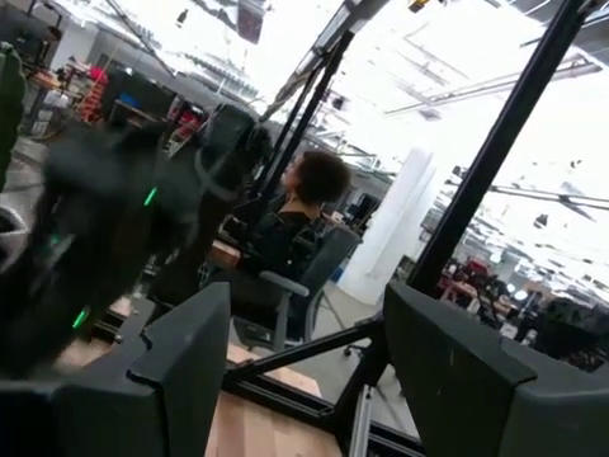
Input: Estimate the distance between the camera and the spot at pixel (523, 147).
Output: 4.83 metres
Input: Estimate the distance between the camera and the spot at pixel (128, 38).
Output: 4.94 metres
Input: Estimate the distance between the camera and the spot at pixel (603, 180).
Output: 4.52 metres
Input: Estimate the distance between the camera and the spot at pixel (232, 41).
Output: 5.11 metres
Input: Estimate the distance between the camera and the spot at pixel (254, 36).
Output: 4.91 metres
